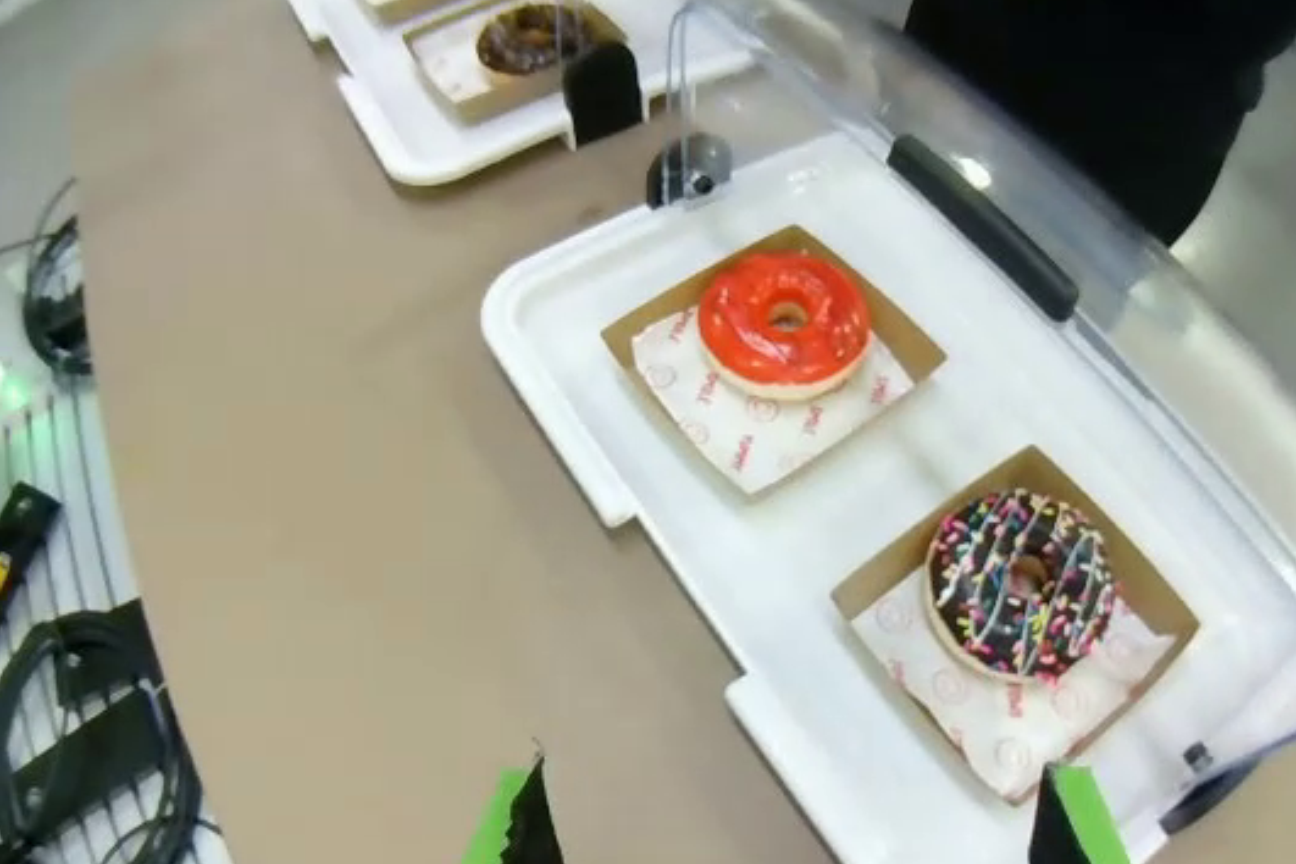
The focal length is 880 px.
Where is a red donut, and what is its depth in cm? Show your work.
Position in the image: (782, 316)
Edge pixels: (699, 325), (870, 325)
Span in the image = 870 - 699 = 171 px
Physical span ≈ 9.2 cm
Depth = focal length × physical span / span in the image = 880 × 9.2 / 171 = 47.3 cm
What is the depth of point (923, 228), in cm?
53.4
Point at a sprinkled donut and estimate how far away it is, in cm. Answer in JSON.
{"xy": [1021, 582], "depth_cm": 40.2}
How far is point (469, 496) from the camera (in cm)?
45.2
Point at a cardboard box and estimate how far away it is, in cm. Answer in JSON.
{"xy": [477, 93], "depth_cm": 55.8}
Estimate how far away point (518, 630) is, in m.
0.422
